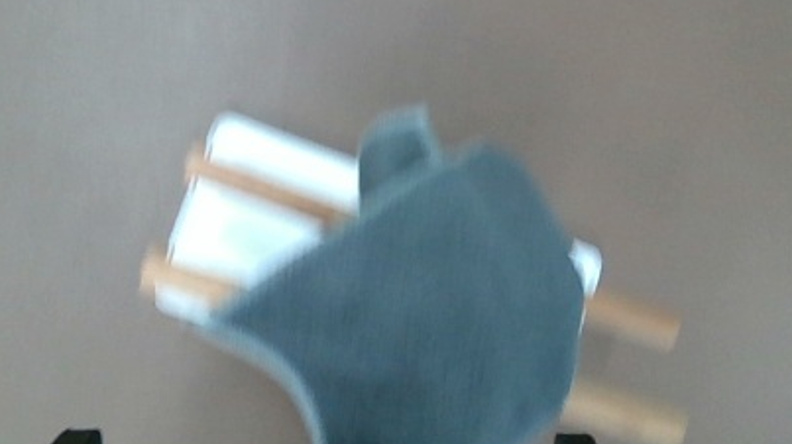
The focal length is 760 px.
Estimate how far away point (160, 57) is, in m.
0.412
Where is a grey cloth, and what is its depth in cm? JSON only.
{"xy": [421, 333], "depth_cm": 27.7}
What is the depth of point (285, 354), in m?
0.267
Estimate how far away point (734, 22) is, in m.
0.475
